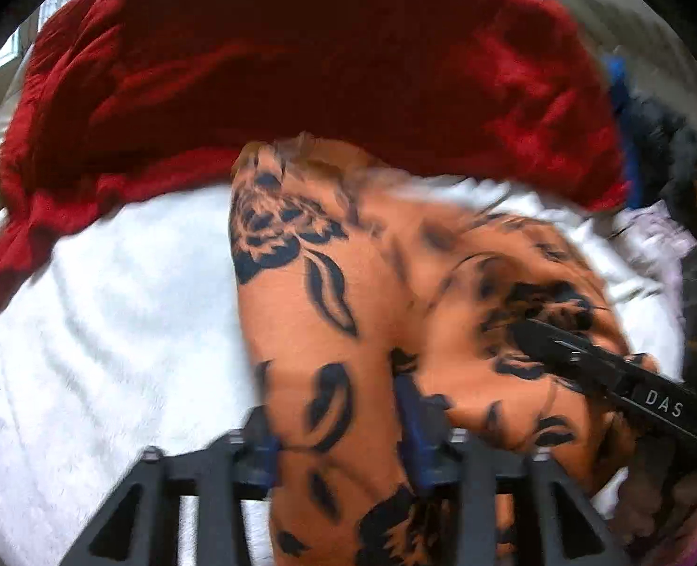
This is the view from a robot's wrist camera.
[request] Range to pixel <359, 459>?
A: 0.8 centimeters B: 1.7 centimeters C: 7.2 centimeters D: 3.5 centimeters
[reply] C
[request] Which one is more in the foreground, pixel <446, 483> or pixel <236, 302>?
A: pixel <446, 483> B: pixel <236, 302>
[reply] A
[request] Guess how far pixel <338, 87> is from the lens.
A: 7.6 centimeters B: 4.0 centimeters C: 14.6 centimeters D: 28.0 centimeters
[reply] D
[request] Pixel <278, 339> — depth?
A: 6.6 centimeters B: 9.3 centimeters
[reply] B
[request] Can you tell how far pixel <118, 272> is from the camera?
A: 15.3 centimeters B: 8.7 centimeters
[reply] A
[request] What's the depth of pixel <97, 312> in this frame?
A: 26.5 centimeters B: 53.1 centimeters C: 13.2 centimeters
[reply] C
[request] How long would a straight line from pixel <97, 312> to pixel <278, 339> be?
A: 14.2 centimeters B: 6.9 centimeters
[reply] A
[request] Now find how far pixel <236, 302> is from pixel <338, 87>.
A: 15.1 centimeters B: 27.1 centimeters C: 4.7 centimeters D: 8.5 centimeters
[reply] B
